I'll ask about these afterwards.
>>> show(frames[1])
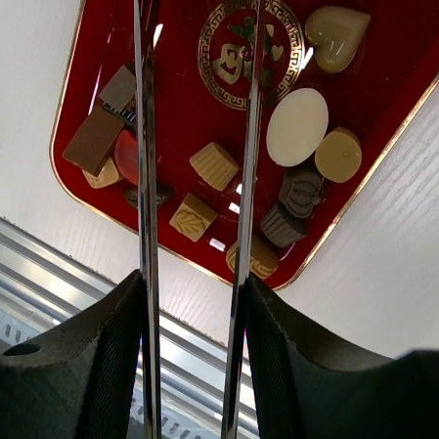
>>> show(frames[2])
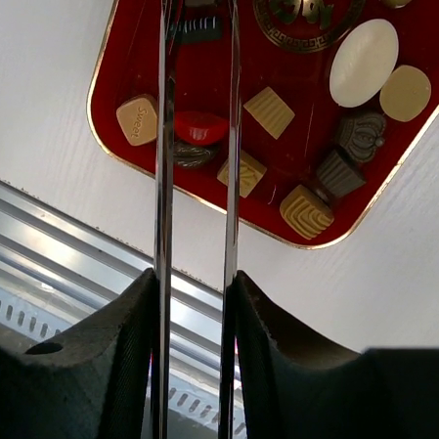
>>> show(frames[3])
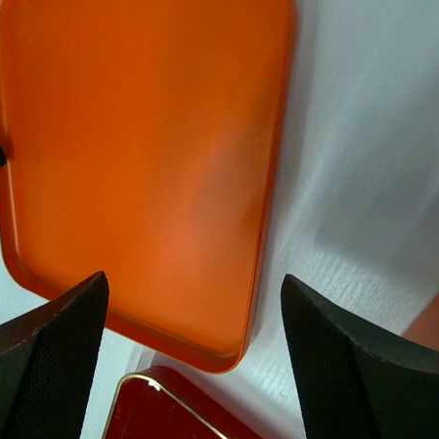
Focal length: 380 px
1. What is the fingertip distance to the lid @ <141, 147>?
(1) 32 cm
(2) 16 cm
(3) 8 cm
3
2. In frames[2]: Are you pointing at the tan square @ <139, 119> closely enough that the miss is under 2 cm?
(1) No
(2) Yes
1
